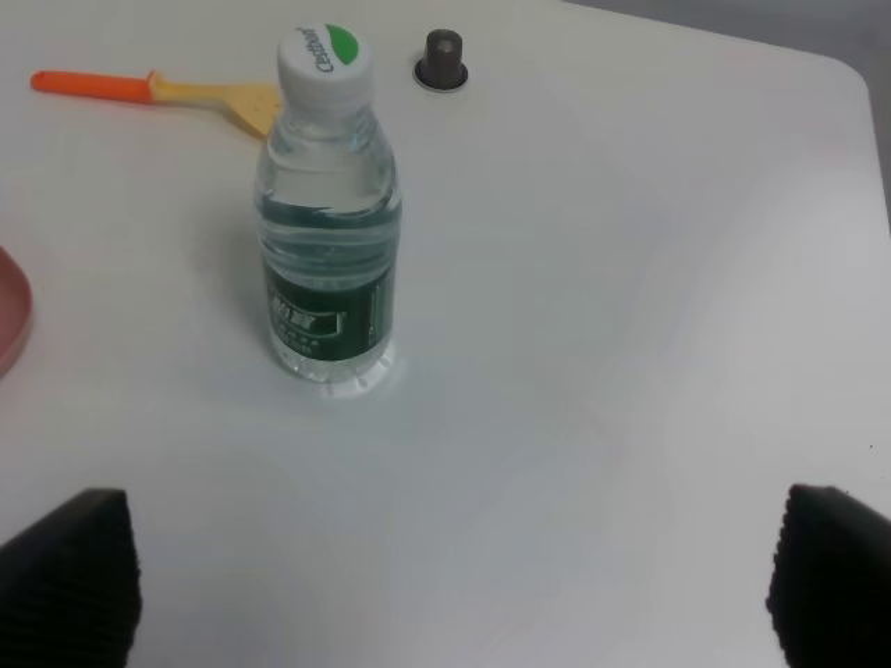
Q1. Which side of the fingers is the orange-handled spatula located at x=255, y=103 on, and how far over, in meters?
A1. left: 0.105 meters

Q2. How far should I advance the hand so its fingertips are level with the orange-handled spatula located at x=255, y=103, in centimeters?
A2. 42.7 centimeters

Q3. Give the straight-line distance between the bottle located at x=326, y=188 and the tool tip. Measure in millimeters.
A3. 219 millimeters

